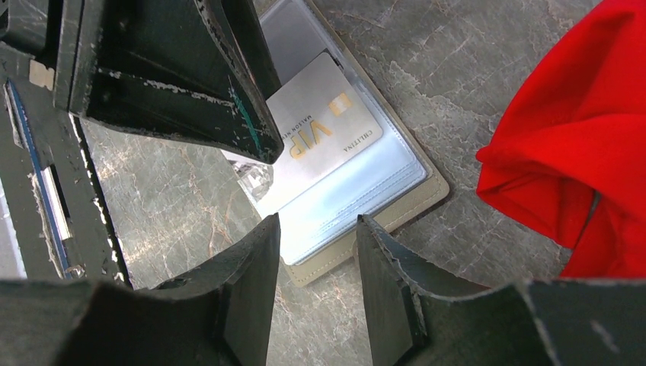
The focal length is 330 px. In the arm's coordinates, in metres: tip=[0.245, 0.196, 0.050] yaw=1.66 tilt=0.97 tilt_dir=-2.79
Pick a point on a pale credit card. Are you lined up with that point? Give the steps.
Pale credit card: at (328, 126)
Going straight down, the gripper lands at: (340, 216)
Gap right in the image ≈ -0.006 m
Gap up in the image ≈ 0.050 m
Image right, in the arm's axes = (cos(yaw), sin(yaw)) = (cos(1.66), sin(1.66)) = (-0.089, 0.996)
Image up, in the arm's axes = (-sin(yaw), cos(yaw)) = (-0.996, -0.089)
Move = gap right · image right + gap up · image up = -0.006 · (-0.089, 0.996) + 0.050 · (-0.996, -0.089) = (-0.049, -0.010) m
New position = tip + move = (0.245, 0.196) + (-0.049, -0.010) = (0.196, 0.186) m
Distance to move = √((-0.049)² + (-0.010)²) = 0.050 m
Lined up (within 0.02 m)? 0.050 ≥ 0.02, so no
